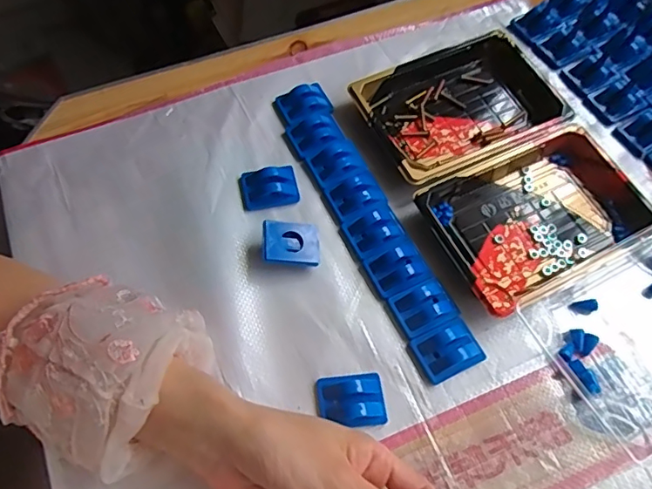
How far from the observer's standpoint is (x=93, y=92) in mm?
456

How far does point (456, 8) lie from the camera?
0.538m

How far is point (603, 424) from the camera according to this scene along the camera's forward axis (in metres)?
0.367

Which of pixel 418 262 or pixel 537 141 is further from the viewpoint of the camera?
pixel 537 141

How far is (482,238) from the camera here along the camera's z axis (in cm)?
42.3

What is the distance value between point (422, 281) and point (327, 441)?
0.146 metres

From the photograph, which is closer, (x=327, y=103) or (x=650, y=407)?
(x=650, y=407)

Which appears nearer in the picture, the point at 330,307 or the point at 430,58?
the point at 330,307

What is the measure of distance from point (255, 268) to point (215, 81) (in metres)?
0.193

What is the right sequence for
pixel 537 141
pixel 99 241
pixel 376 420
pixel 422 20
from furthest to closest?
pixel 422 20, pixel 537 141, pixel 99 241, pixel 376 420

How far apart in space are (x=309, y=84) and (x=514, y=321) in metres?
0.262

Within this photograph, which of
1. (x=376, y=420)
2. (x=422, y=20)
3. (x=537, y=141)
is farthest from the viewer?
(x=422, y=20)

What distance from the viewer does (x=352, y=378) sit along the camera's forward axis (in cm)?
36.0

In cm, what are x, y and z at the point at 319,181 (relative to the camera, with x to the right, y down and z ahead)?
(-0.6, -5.2, 42.9)

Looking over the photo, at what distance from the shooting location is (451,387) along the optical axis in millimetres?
372

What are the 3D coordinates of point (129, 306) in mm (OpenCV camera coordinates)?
(-120, 38, 304)

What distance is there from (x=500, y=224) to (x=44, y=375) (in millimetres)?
346

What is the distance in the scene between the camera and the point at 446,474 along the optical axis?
13.63 inches

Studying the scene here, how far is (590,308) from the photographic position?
403 mm

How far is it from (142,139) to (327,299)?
0.215m

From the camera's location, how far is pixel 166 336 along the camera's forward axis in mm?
301

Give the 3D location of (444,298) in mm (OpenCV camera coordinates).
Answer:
(87, 40, 392)

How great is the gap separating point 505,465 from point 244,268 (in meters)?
0.222
